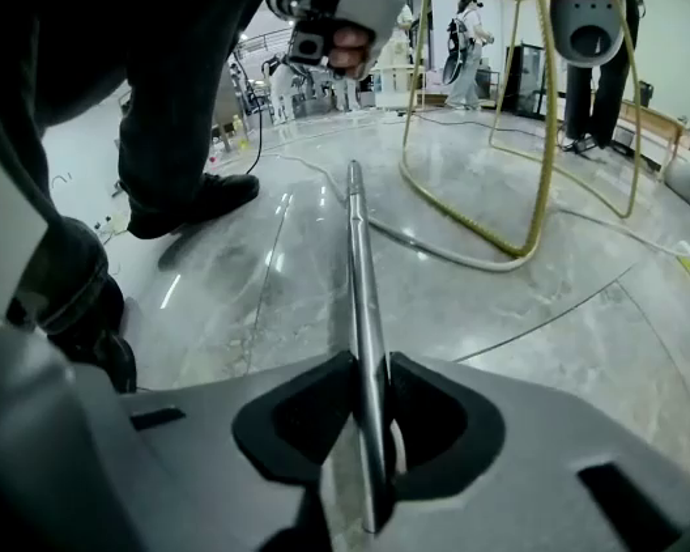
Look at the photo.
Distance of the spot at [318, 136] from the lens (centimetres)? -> About 88.3 cm
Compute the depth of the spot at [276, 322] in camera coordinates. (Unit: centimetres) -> About 18.4 cm
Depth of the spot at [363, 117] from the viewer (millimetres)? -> About 1369 mm
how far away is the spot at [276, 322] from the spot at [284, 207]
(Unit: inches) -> About 9.4 in
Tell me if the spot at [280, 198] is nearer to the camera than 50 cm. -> Yes
